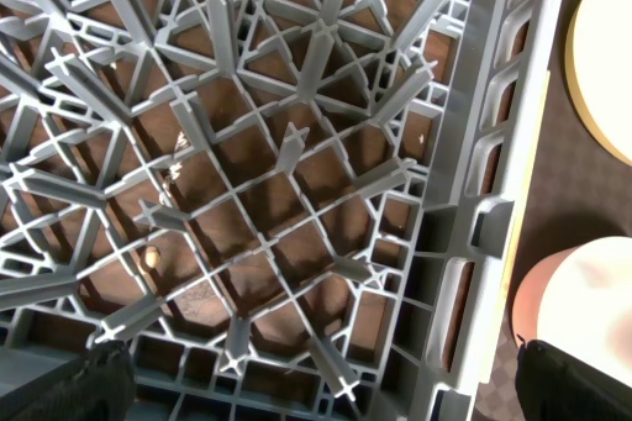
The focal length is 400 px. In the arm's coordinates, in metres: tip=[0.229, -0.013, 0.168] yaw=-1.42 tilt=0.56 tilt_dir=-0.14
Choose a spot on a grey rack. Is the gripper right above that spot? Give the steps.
Grey rack: at (399, 399)
Where the gripper would land: (272, 292)
Gap right in the image ≈ 0.077 m
Gap up in the image ≈ -0.062 m
Image right, in the arm's axes = (cos(yaw), sin(yaw)) = (cos(-1.42), sin(-1.42)) = (0.150, -0.989)
Image up, in the arm's axes = (-sin(yaw), cos(yaw)) = (0.989, 0.150)
Move = gap right · image right + gap up · image up = 0.077 · (0.150, -0.989) + (-0.062) · (0.989, 0.150) = (-0.050, -0.085) m
Goal = tip + move = (0.229, -0.013) + (-0.050, -0.085) = (0.179, -0.098) m
Distance to move = √((-0.050)² + (-0.085)²) = 0.099 m
Lined up (within 0.02 m)? 0.099 ≥ 0.02, so no
